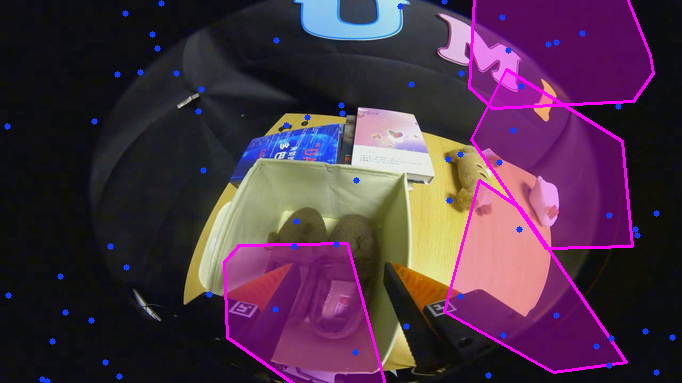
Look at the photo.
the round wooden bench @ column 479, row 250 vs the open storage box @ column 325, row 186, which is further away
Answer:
The round wooden bench
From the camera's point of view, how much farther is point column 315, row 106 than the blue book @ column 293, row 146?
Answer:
16.7 centimetres
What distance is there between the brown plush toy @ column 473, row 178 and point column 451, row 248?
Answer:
19.7 centimetres
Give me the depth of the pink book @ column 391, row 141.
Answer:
33.5 centimetres
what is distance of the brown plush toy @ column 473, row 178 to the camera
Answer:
33.8 centimetres
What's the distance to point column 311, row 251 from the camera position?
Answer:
23.1 centimetres
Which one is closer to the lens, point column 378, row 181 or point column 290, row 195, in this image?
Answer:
Point column 378, row 181
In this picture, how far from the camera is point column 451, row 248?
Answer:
31.1 centimetres
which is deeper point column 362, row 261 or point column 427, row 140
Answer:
Point column 427, row 140
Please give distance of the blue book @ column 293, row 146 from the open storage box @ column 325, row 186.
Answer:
20.7 centimetres
